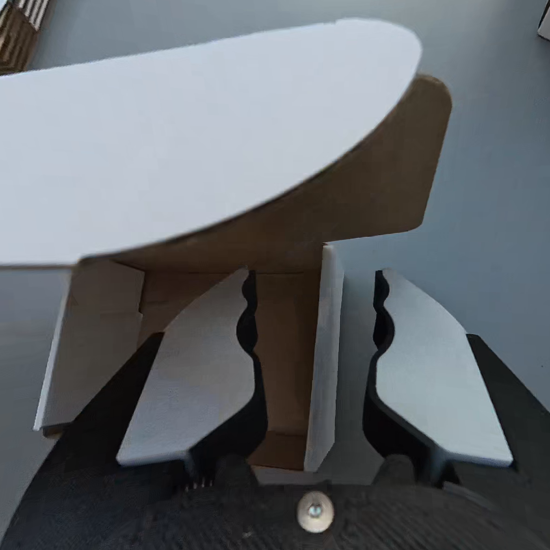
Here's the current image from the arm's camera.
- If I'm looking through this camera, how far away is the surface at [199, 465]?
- 2.5 in.
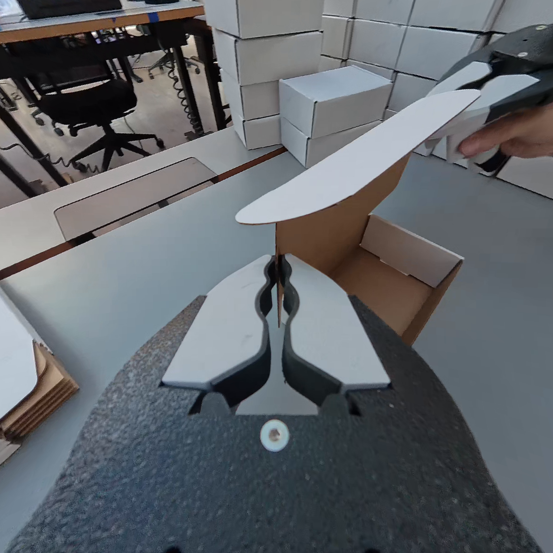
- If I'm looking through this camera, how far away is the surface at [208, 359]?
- 2.7 in.
